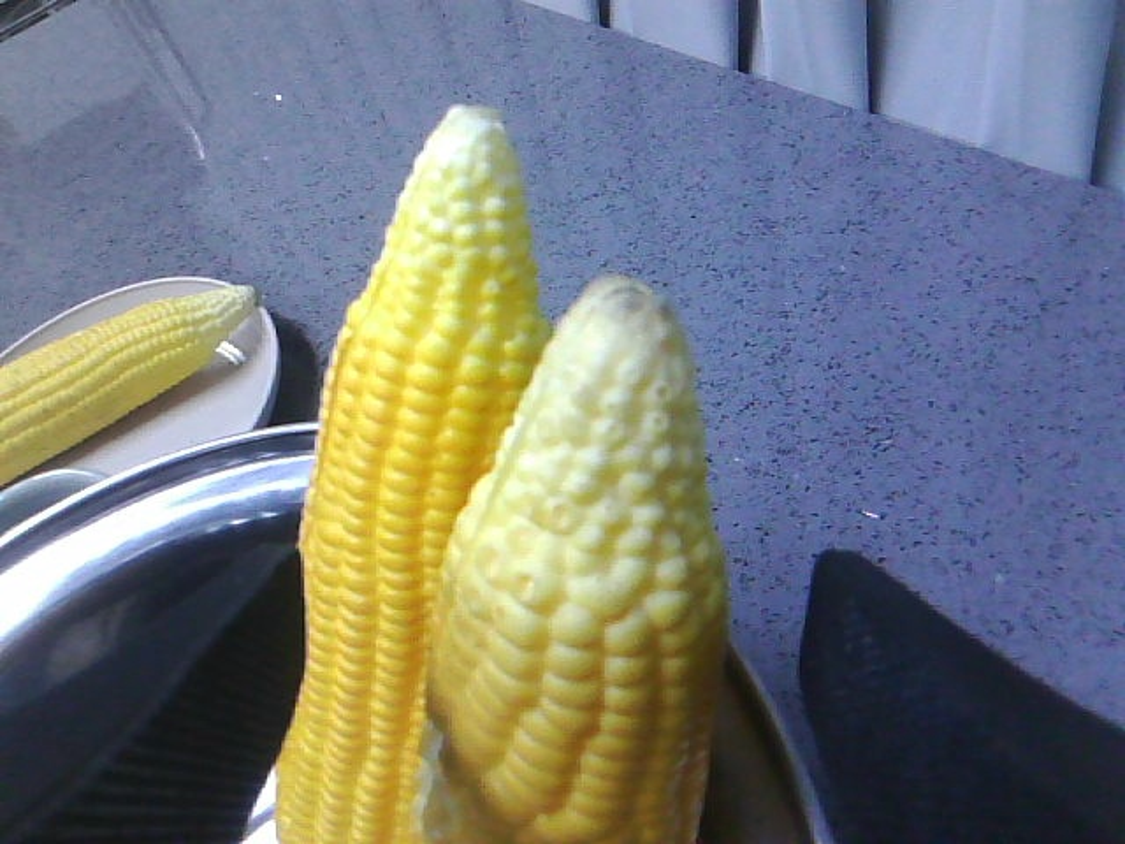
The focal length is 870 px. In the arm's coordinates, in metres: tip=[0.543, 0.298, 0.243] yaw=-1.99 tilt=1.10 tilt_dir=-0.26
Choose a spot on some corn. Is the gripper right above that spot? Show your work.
Corn: at (76, 385)
Spot straight below the gripper: (560, 610)
Error right in the image ≈ -0.268 m
Error up in the image ≈ 0.208 m
Image right, in the arm's axes = (cos(yaw), sin(yaw)) = (cos(-1.99), sin(-1.99)) = (-0.407, -0.913)
Image up, in the arm's axes = (-sin(yaw), cos(yaw)) = (0.913, -0.407)
Move = error right * image right + error up * image up = -0.268 * (-0.407, -0.913) + 0.208 * (0.913, -0.407) = (0.299, 0.160) m
Target = tip + move = (0.543, 0.298) + (0.299, 0.160) = (0.842, 0.458) m
Distance to move = sqrt(0.299^2 + 0.160^2) = 0.339 m
Lined up (within 0.02 m)? 0.339 >= 0.02, so no
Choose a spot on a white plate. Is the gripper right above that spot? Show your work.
White plate: at (224, 400)
Spot straight below the gripper: (560, 610)
Error right in the image ≈ -0.212 m
Error up in the image ≈ 0.212 m
Image right, in the arm's axes = (cos(yaw), sin(yaw)) = (cos(-1.99), sin(-1.99)) = (-0.407, -0.913)
Image up, in the arm's axes = (-sin(yaw), cos(yaw)) = (0.913, -0.407)
Move = error right * image right + error up * image up = -0.212 * (-0.407, -0.913) + 0.212 * (0.913, -0.407) = (0.280, 0.107) m
Target = tip + move = (0.543, 0.298) + (0.280, 0.107) = (0.823, 0.405) m
Distance to move = sqrt(0.280^2 + 0.107^2) = 0.300 m
Lined up (within 0.02 m)? 0.300 >= 0.02, so no
